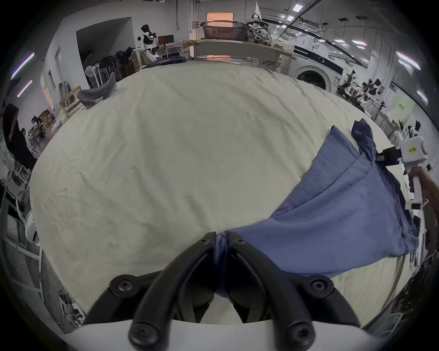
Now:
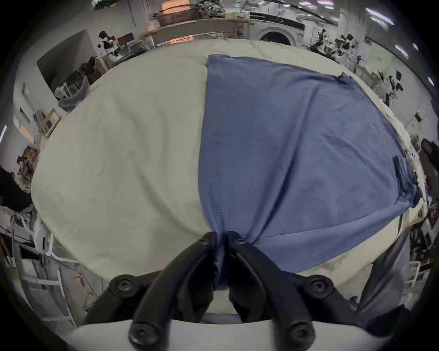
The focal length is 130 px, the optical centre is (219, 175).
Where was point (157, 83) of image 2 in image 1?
[202, 130]
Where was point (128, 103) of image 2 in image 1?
[159, 151]
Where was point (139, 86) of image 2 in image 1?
[176, 122]
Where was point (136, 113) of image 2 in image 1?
[172, 183]
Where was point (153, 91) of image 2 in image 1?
[198, 146]
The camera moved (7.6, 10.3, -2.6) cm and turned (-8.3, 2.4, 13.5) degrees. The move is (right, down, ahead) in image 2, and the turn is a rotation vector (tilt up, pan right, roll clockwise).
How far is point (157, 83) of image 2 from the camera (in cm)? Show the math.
Match in image 1: (202, 130)
Lens distortion: too large to triangulate
Estimated depth ≈ 21.0 cm
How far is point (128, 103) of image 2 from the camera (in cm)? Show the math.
Match in image 1: (159, 151)
Lens distortion: too large to triangulate
Estimated depth ≈ 18.7 cm
